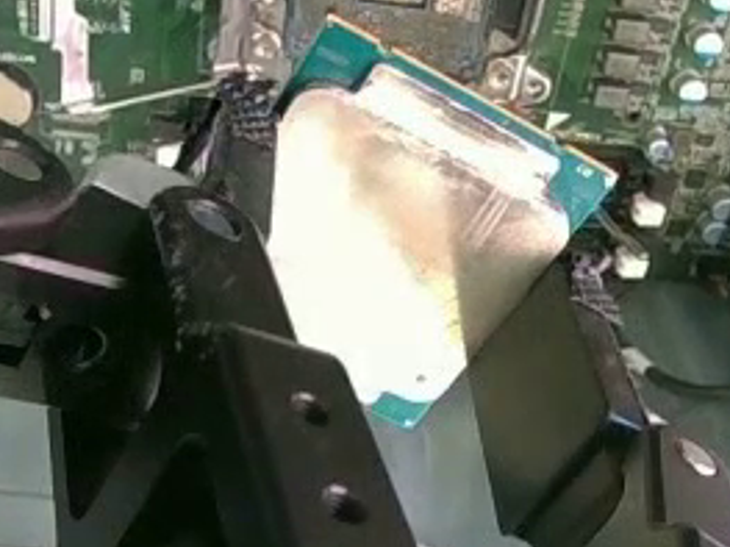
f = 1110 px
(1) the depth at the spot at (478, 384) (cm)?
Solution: 15.3 cm
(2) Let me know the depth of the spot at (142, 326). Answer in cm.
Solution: 10.9 cm
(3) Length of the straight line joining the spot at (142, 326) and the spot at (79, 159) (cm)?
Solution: 25.0 cm
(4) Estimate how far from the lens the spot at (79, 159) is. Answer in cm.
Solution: 34.6 cm
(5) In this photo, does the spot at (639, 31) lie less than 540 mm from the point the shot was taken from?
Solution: Yes
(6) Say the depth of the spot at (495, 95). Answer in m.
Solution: 0.332 m
